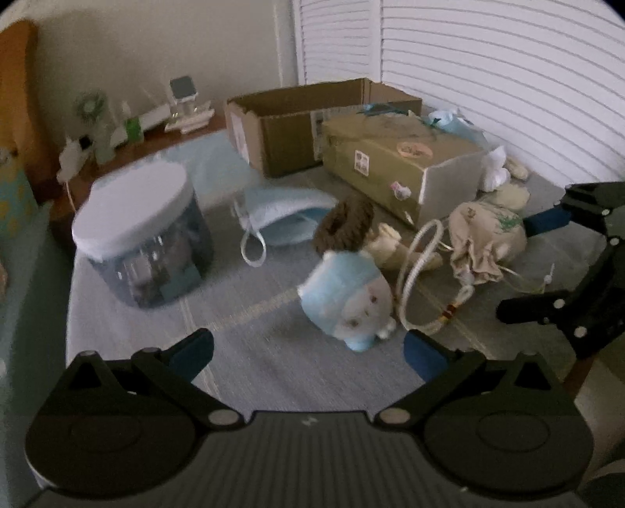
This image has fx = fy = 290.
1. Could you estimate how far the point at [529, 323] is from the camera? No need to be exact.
15 centimetres
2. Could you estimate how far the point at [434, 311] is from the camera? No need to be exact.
17 centimetres
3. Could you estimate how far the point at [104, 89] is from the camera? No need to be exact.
61 centimetres
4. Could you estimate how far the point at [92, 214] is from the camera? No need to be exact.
16 centimetres
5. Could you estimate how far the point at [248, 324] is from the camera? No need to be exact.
18 centimetres
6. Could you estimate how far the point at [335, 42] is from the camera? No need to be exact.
63 centimetres
